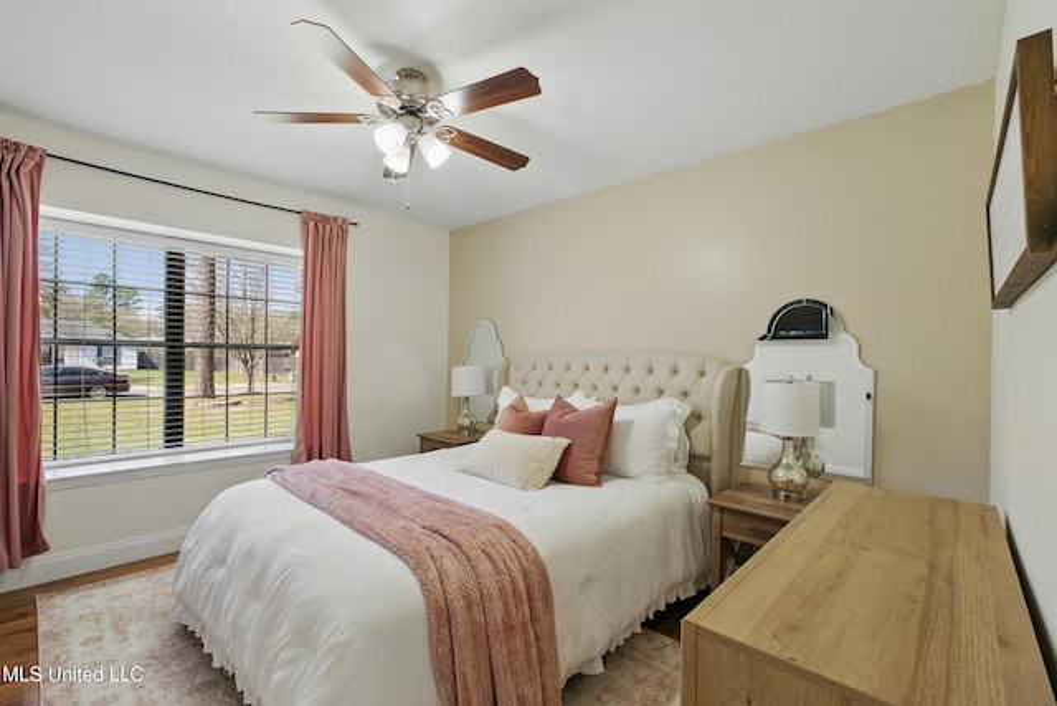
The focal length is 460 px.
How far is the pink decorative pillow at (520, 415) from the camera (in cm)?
280.7
